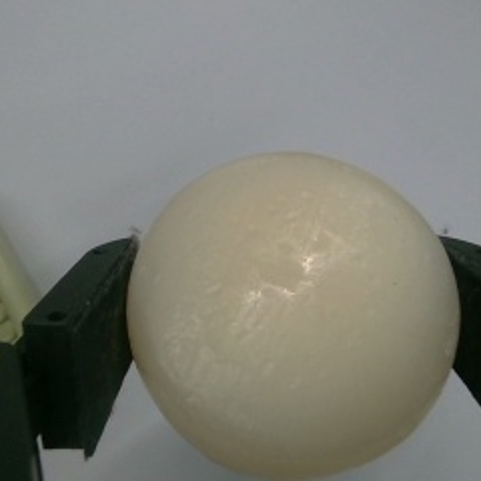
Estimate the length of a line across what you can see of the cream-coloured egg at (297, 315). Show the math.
Actual size ≈ 6.0 cm
Edges: (129, 315), (457, 315)
Size in pixels = 457 - 129 = 328 px
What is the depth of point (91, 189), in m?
0.227
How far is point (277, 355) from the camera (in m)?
0.069
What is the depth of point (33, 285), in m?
0.198
